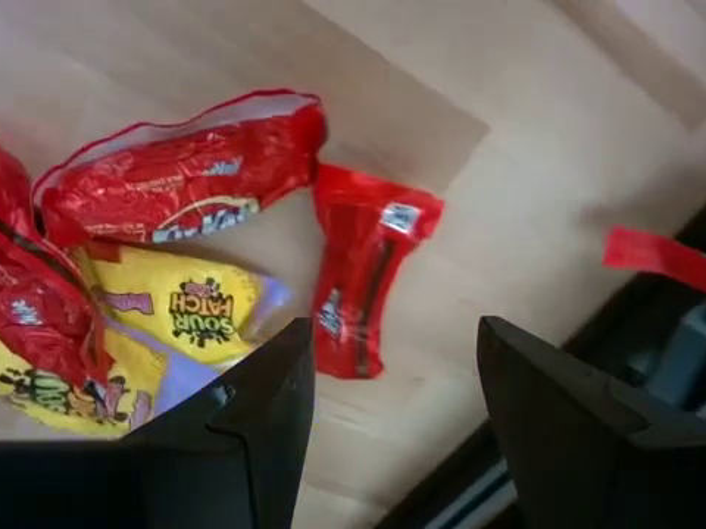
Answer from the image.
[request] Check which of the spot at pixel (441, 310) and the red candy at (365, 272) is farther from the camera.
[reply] The spot at pixel (441, 310)
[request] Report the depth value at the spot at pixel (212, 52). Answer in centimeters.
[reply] Approx. 13.1cm
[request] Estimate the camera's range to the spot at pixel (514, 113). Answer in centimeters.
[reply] Approx. 14.2cm
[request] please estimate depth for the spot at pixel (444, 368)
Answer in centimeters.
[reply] Approx. 19.6cm
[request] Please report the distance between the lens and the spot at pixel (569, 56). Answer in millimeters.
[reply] Approx. 133mm
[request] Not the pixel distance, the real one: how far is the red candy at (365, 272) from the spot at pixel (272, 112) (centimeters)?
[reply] Approx. 5.1cm
